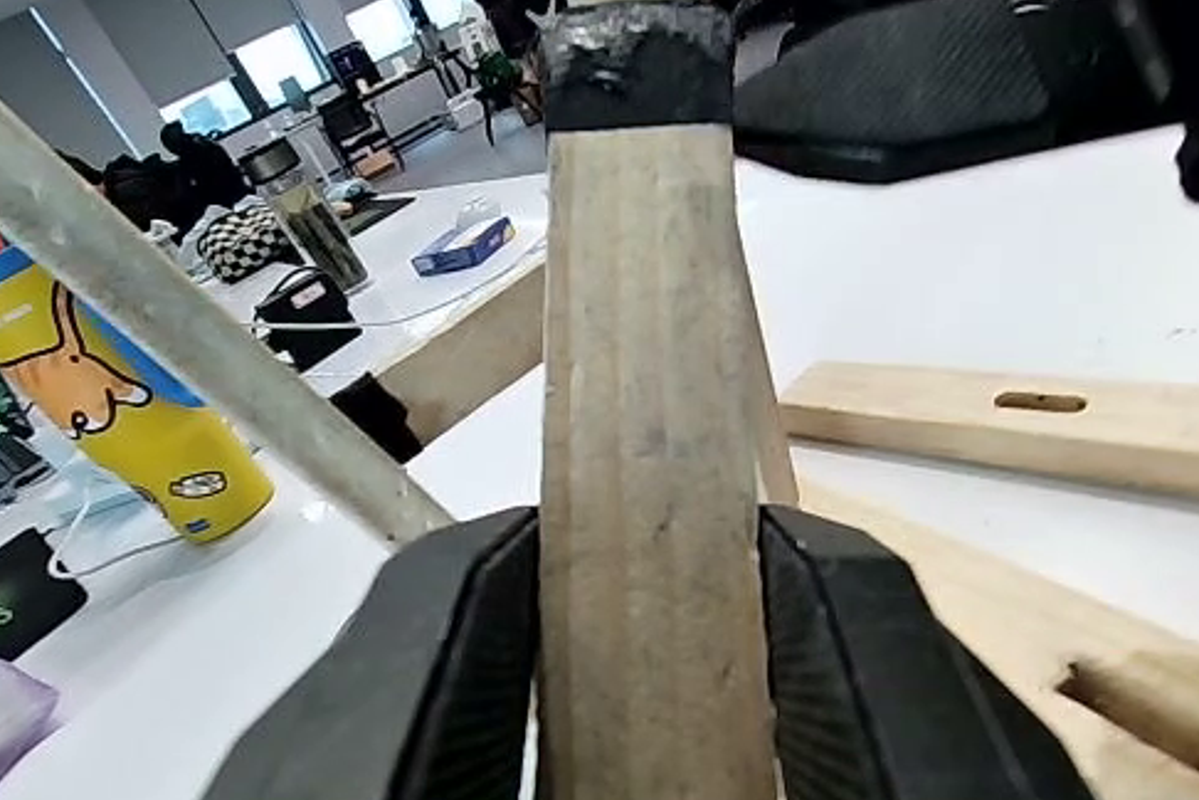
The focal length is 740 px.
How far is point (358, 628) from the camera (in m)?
0.07
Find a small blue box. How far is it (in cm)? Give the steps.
Position in the image: (467, 248)
Endpoints: (412, 260), (512, 235)
Span in the image = sqrt((512 - 412)^2 + (260 - 235)^2) = 103 px
Real span: about 12.3 cm
Distance = focal length * real span / span in the image = 740 * 12.3 / 103 = 88.4 cm
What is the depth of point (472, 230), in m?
0.85
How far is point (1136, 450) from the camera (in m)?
0.24
